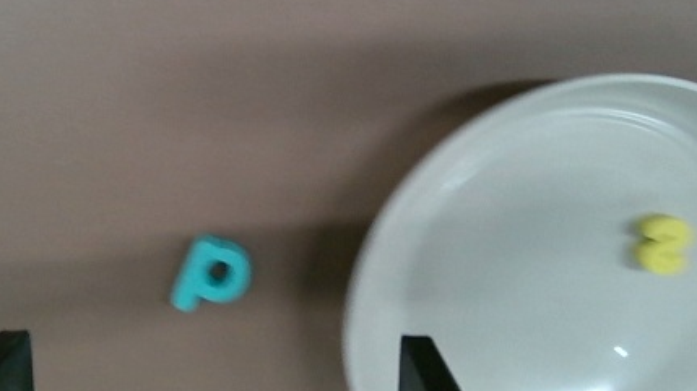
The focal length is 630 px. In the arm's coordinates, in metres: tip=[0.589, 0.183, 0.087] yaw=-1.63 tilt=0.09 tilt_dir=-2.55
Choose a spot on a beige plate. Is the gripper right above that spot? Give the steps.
Beige plate: at (504, 265)
Where the gripper would land: (220, 227)
Gap right in the picture ≈ 0.116 m
Gap up in the picture ≈ -0.018 m
Picture right, in the arm's axes = (cos(yaw), sin(yaw)) = (cos(-1.63), sin(-1.63)) = (-0.059, -0.998)
Picture up, in the arm's axes = (-sin(yaw), cos(yaw)) = (0.998, -0.059)
Move = gap right × picture right + gap up × picture up = 0.116 × (-0.059, -0.998) + (-0.018) × (0.998, -0.059) = (-0.025, -0.115) m
Target = tip + move = (0.589, 0.183) + (-0.025, -0.115) = (0.564, 0.068) m
Distance to move = √((-0.025)² + (-0.115)²) = 0.118 m
Lined up (within 0.02 m)? 0.118 ≥ 0.02, so no
